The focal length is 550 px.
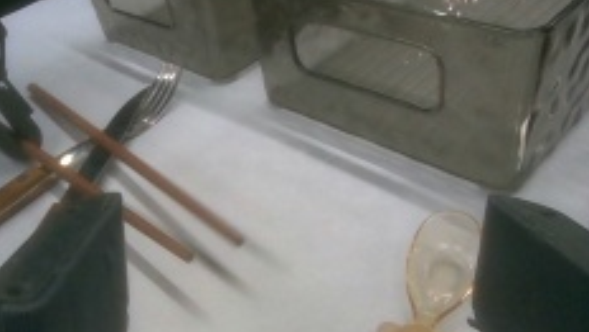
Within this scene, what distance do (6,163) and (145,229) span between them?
12.6cm

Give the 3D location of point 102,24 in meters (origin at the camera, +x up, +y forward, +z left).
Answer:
(0.109, 0.419, 0.148)

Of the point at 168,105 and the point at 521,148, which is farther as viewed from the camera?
the point at 168,105

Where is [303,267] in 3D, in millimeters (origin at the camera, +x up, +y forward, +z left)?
(-42, 227, -3)

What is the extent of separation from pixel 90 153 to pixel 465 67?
201 mm

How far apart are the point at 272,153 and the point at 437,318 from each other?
0.412 feet

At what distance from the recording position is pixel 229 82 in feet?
1.15

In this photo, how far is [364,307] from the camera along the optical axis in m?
0.21

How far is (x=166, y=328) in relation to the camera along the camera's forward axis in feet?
0.69

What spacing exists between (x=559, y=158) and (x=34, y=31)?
415 millimetres

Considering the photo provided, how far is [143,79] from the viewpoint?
0.37 metres

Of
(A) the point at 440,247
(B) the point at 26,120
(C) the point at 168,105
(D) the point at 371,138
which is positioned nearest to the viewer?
(A) the point at 440,247

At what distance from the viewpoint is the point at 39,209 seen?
27.8cm

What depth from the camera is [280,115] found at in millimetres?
314

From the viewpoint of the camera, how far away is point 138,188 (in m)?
0.28

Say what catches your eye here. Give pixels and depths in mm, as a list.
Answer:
- translucent spoon (422, 305): 206 mm

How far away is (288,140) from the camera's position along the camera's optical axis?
0.29 meters

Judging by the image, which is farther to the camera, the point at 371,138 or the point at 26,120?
the point at 26,120
